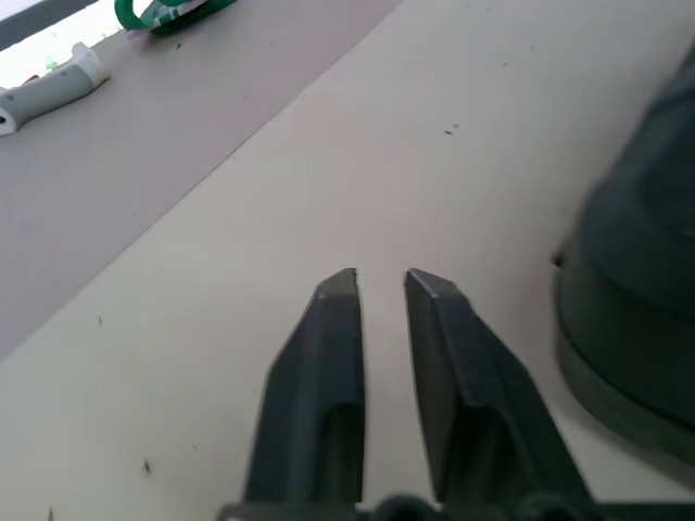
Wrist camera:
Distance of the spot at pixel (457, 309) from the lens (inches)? around 3.0 inches
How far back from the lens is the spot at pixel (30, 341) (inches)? around 7.5 inches
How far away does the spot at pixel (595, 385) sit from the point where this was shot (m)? around 0.110 meters
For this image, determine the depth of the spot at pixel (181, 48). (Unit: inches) around 16.9 inches
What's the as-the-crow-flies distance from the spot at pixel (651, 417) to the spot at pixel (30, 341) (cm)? around 23.1 centimeters
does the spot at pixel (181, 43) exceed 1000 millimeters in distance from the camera no
